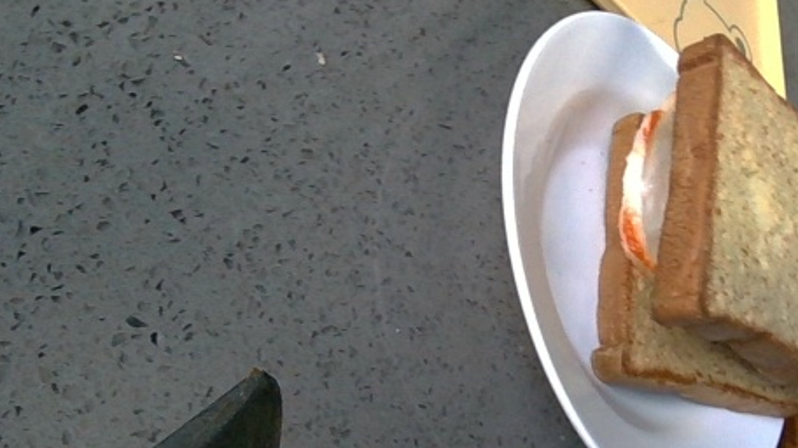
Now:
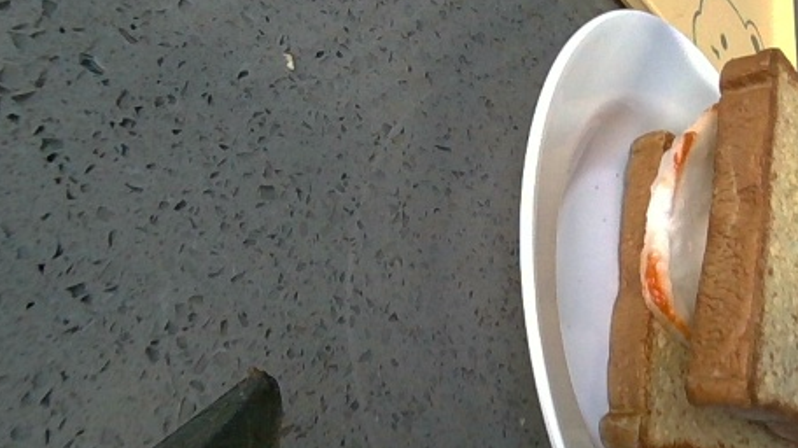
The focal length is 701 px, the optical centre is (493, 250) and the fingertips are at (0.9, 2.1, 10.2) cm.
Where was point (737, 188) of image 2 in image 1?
[690, 147]
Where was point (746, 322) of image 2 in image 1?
[697, 251]
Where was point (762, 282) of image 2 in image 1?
[710, 219]
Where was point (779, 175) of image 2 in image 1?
[726, 136]
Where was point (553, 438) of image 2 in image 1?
[541, 354]
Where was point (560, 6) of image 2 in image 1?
[545, 15]
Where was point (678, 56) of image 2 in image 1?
[647, 50]
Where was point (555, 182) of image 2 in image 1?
[537, 152]
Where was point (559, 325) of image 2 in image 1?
[546, 269]
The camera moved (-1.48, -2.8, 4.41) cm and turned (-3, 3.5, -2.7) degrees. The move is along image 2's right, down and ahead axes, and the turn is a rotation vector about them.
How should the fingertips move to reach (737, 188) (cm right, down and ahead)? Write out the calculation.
Same point in image 1: (690, 147)
Lens distortion: small
Corrected for the turn = (690, 147) rotated by (3, -3.5, 2.7) degrees = (651, 119)
Shift in x = 651 − 737 = -86 px
Pixels from centre = 651 − 493 = 158 px
Depth = (focal length × move right − pixels from centre × move ahead) ÷ shift = (701 × (-1.48) − 158 × 4.41) ÷ (-86) = (-1037.48 − 696.78) ÷ (-86) = -1734.26 ÷ (-86) = 20.2 cm
Right of the camera = (x − centre x) × depth ÷ focal length = (737 − 493) × 20.2 ÷ 701 = 7.0 cm
Down from the camera = (y − centre y) × depth ÷ focal length = (188 − 250) × 20.2 ÷ 701 = -1.8 cm
From the fingertips = (right, down, depth) − fingertips = (7.0, -1.8, 20.2) − (0.9, 2.1, 10.2) = (6.1, -3.9, 10.0) cm
Would the fingertips close on that exact spot? no
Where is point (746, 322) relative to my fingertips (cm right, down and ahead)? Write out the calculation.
Same point in image 1: (697, 251)
Lens distortion: small
Corrected for the turn = (697, 251) rotated by (3, -3.5, 2.7) degrees = (652, 223)
Shift in y = 223 − 322 = -99 px
Pixels from centre = 223 − 250 = -27 px
Depth = (focal length × move down − pixels from centre × move ahead) ÷ shift = (701 × (-2.8) − (-27) × 4.41) ÷ (-99) = (-1962.8 − (-119.07)) ÷ (-99) = -1843.73 ÷ (-99) = 18.6 cm
Right of the camera = (x − centre x) × depth ÷ focal length = (746 − 493) × 18.6 ÷ 701 = 6.7 cm
Down from the camera = (y − centre y) × depth ÷ focal length = (322 − 250) × 18.6 ÷ 701 = 1.9 cm
From the fingertips = (right, down, depth) − fingertips = (6.7, 1.9, 18.6) − (0.9, 2.1, 10.2) = (5.8, -0.2, 8.4) cm
Would the fingertips close on that exact spot? no
